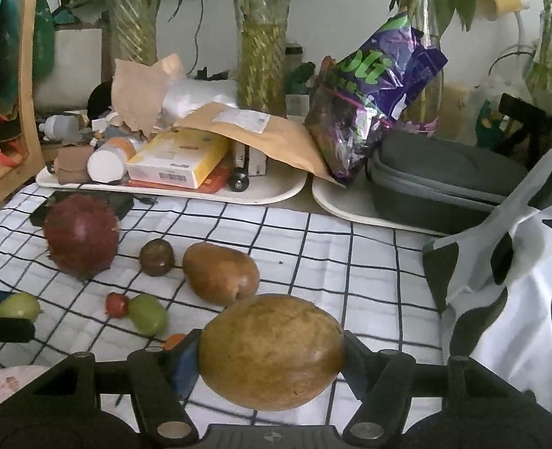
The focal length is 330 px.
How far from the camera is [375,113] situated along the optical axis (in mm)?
346

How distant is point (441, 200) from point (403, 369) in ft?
0.79

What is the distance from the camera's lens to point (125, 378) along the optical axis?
0.249ft

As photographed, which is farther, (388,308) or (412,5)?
(412,5)

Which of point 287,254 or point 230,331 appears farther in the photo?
point 287,254

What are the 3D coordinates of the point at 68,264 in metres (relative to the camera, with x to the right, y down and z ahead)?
(-0.181, 0.031, 0.243)

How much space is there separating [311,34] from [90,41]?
670 mm

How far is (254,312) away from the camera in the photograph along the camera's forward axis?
12.0cm

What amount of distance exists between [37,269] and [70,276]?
0.05 m

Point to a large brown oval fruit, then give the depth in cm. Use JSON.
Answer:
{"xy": [271, 350], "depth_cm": 10.9}

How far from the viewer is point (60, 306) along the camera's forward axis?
24.5 cm

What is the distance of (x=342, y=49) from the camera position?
2.716 feet

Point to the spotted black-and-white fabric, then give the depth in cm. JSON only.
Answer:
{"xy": [538, 293], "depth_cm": 16.8}

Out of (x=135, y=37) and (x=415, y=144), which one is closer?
(x=415, y=144)

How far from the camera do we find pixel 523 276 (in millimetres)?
177

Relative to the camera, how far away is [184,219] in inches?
13.71

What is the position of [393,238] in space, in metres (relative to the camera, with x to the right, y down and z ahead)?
(0.122, 0.013, 0.324)

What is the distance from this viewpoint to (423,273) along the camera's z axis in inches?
11.15

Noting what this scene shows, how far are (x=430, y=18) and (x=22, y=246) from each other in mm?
605
